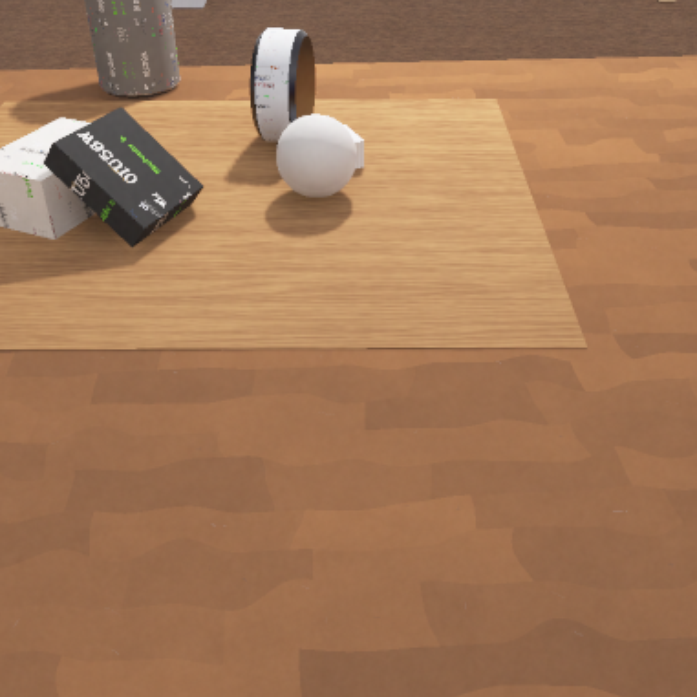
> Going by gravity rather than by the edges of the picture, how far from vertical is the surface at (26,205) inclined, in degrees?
Roughly 0°
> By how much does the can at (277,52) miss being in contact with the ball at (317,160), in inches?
Roughly 1.5 inches
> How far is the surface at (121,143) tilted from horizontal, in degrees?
Roughly 38°
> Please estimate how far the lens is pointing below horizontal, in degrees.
Roughly 35°
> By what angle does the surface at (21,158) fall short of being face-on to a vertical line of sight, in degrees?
Roughly 0°
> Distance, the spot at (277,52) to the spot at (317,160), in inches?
Roughly 4.6 inches
